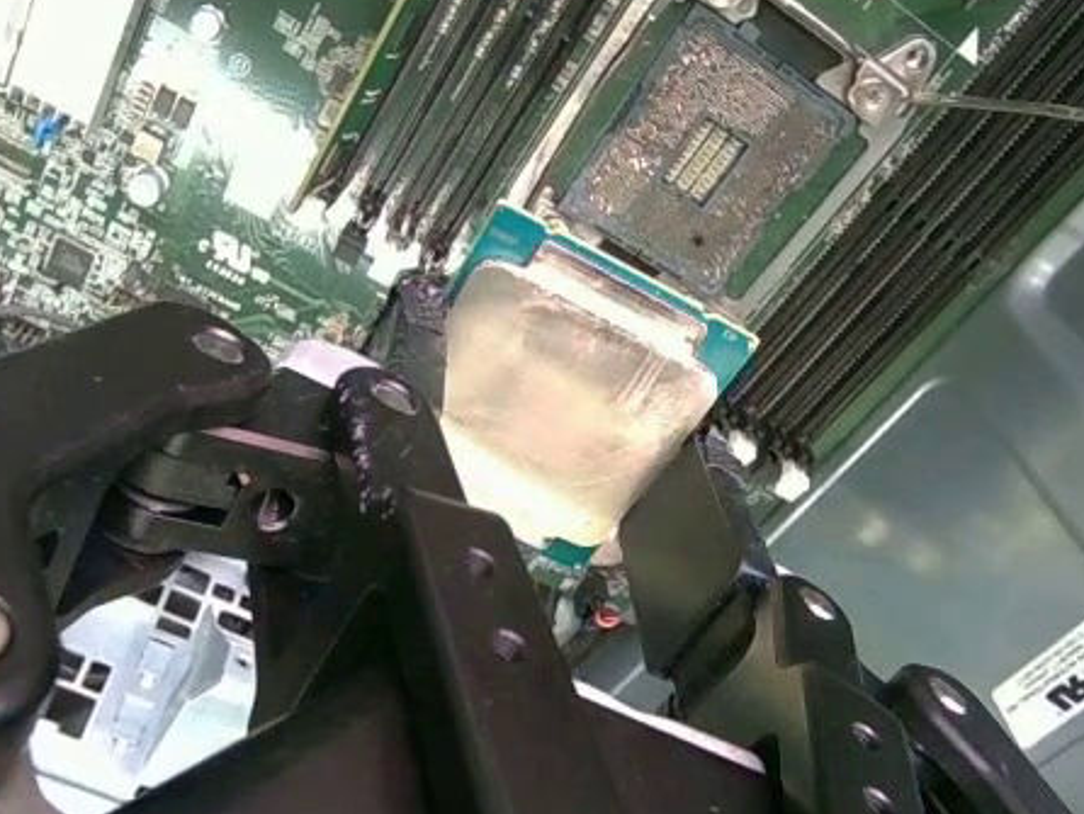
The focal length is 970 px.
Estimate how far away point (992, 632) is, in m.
0.22
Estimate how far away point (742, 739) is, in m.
0.10
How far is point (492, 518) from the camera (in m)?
0.09
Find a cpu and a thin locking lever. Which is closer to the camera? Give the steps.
Cpu: pixel (572, 402), depth ≈ 14.4 cm
Thin locking lever: pixel (1041, 110), depth ≈ 23.5 cm
Depths: 14.4 < 23.5
Closer: cpu
